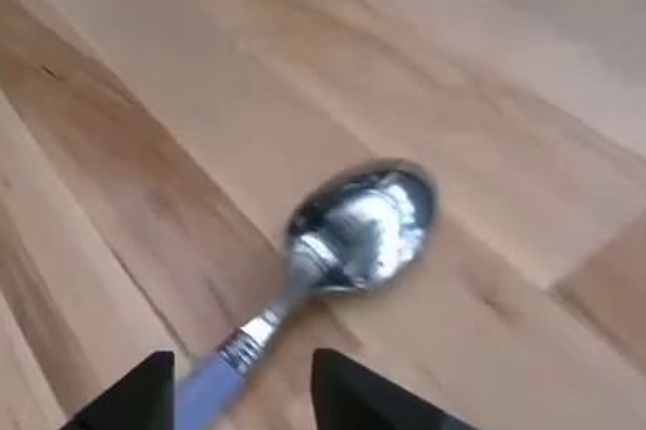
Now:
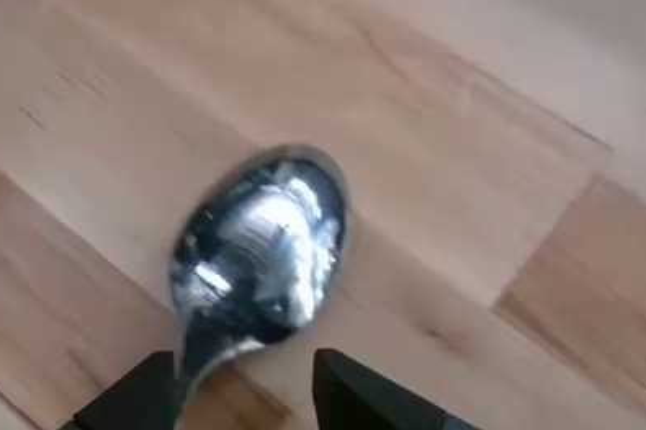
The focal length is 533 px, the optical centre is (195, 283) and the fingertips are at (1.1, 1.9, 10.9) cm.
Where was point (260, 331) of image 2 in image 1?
[345, 283]
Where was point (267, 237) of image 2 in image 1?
[362, 225]
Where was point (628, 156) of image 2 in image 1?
out of view
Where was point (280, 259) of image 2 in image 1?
[369, 242]
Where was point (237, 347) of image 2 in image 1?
[327, 283]
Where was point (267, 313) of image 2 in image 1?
[352, 274]
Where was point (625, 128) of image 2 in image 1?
out of view
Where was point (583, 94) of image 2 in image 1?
out of view
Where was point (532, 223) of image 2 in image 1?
[596, 231]
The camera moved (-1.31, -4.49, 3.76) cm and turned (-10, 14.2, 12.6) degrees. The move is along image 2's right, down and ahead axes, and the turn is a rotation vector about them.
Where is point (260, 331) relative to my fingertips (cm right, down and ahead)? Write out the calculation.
Same point in image 1: (345, 283)
Lens distortion: small
Without the rotation = (345, 283) rotated by (10, -14.2, -12.6) degrees = (198, 173)
Shift in y = 173 - 331 = -158 px
Pixels from centre = 173 - 283 = -110 px
Depth = (focal length × move down - pixels from centre × move ahead) / shift = (533 × (-4.49) - (-110) × 3.76) / (-158) = (-2393.17 - (-413.6)) / (-158) = -1979.57 / (-158) = 12.5 cm
Right of the camera = (x - centre x) × depth / focal length = (260 - 195) × 12.5 / 533 = 1.5 cm
Down from the camera = (y - centre y) × depth / focal length = (331 - 283) × 12.5 / 533 = 1.1 cm
From the fingertips = (right, down, depth) - fingertips = (1.5, 1.1, 12.5) - (1.1, 1.9, 10.9) = (0.4, -0.8, 1.6) cm
Is that point where the fingertips would close? no
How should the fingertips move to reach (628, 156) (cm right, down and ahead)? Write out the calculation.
Same point in image 1: out of view, so can't triangulate
Estimated depth ≈ 11.4 cm
Right of the camera ≈ 9.4 cm
Down from the camera ≈ -2.8 cm
From the fingertips = (right, down, depth) - fingertips = (9.4, -2.8, 11.4) - (1.1, 1.9, 10.9) = (8.3, -4.7, 0.5) cm
Is that point where the fingertips would close? no
